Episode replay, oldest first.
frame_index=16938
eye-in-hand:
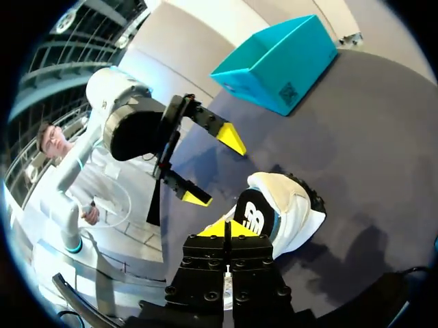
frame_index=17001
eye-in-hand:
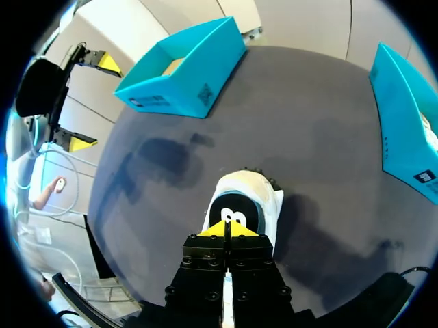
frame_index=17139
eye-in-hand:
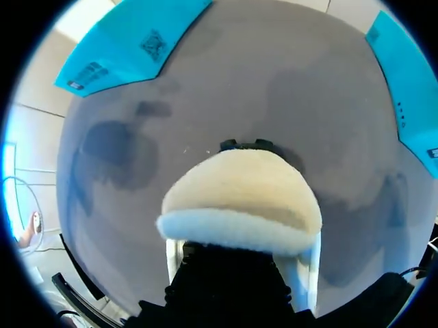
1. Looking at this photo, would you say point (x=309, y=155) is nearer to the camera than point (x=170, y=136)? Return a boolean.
True
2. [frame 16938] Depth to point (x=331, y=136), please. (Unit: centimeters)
20.1
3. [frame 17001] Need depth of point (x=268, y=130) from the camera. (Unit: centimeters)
26.1
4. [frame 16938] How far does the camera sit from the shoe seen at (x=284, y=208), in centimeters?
12.1
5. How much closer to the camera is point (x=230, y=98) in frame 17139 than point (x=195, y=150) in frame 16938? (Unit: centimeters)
46.1
